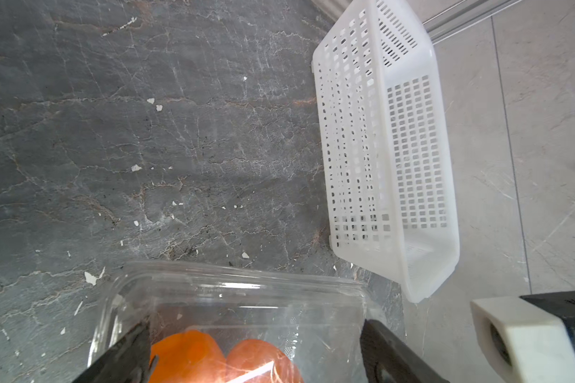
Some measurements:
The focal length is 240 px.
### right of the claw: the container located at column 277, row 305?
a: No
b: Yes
b

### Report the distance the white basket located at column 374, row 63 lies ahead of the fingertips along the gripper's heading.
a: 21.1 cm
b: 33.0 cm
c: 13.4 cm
a

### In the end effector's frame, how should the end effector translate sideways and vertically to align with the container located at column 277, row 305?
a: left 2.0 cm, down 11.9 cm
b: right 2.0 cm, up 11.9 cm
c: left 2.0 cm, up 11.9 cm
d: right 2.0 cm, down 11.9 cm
d

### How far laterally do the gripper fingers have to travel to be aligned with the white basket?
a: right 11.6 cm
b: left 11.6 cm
a

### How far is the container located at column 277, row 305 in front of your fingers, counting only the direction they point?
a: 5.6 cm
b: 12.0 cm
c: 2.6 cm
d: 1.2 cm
b

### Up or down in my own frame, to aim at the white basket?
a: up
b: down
a

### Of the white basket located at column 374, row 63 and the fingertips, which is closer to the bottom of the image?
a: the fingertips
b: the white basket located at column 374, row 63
a

